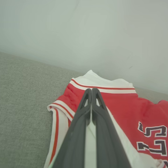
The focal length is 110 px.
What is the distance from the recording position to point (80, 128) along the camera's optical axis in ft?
0.218

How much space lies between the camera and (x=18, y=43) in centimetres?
39.3

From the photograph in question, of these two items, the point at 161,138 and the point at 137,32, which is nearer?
the point at 161,138

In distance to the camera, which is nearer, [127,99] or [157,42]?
[127,99]

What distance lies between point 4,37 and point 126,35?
409mm

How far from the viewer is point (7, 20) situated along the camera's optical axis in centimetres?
35.0

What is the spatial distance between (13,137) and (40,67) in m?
0.175

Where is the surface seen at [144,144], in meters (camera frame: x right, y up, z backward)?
(0.095, -0.096, -0.166)

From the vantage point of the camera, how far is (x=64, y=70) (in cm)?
29.9

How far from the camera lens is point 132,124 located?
188 millimetres

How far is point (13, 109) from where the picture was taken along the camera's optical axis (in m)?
0.156

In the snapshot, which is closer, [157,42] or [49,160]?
[49,160]

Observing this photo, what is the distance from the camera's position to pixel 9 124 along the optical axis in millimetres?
139

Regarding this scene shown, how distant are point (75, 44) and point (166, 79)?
44.5 centimetres

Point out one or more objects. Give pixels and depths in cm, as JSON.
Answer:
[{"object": "pale wall", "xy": [103, 35], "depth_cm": 38.3}]

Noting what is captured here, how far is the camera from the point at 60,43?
39.7 cm

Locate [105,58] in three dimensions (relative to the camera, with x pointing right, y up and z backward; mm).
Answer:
(84, 99, -435)

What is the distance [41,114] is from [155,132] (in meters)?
0.198
